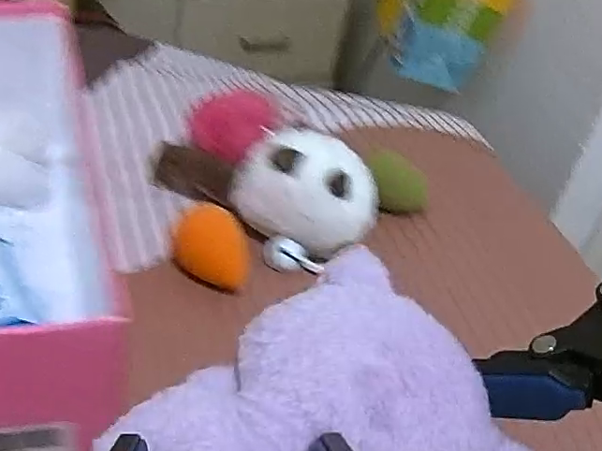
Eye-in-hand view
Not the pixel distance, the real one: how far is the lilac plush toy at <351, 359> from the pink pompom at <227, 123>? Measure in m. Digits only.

0.30

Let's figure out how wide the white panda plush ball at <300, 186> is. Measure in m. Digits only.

0.09

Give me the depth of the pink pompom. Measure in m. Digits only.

0.44

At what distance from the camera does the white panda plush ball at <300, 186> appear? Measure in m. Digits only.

0.40

